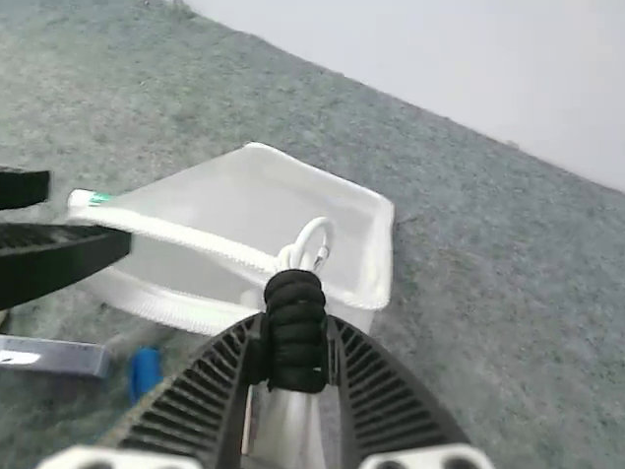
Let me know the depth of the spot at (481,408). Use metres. 0.279
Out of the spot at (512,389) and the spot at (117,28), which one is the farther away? spot at (117,28)
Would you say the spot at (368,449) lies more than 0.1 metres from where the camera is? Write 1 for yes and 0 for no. 0
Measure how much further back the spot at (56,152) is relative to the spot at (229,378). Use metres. 0.257
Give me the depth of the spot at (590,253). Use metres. 0.381
